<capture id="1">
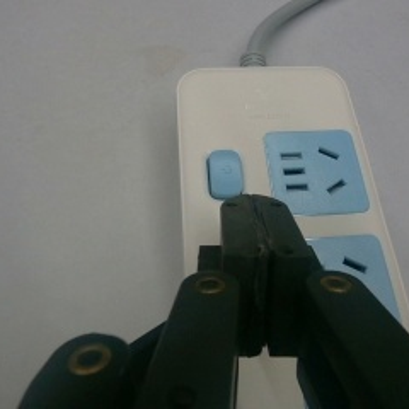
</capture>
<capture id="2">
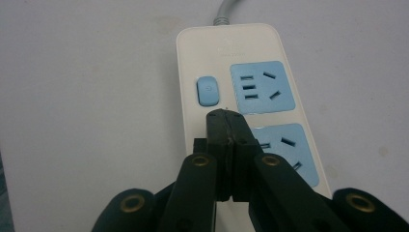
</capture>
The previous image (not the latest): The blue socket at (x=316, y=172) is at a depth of thirteen centimetres.
